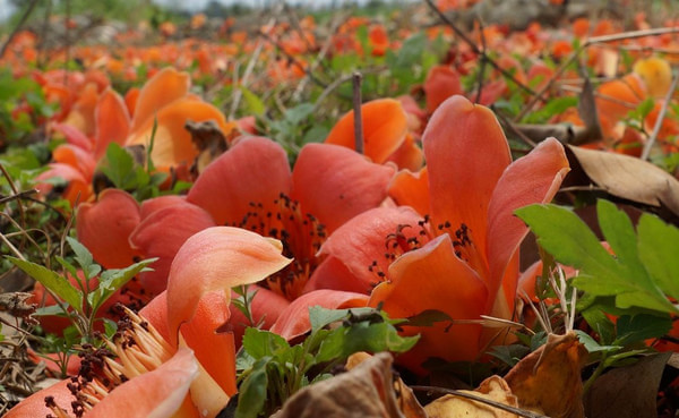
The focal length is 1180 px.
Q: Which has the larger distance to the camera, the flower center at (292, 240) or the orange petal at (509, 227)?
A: Probably the flower center.
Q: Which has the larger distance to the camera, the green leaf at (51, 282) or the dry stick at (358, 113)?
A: Probably the dry stick.
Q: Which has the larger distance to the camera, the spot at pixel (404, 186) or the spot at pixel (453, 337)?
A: Probably the spot at pixel (404, 186).
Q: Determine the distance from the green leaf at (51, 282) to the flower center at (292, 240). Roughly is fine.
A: Somewhere around 6 in.
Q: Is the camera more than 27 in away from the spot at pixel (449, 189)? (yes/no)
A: No
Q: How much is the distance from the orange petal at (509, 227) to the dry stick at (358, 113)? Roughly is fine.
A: The distance is about 7 in.
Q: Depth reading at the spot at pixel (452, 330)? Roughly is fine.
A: Looks like 18 in.
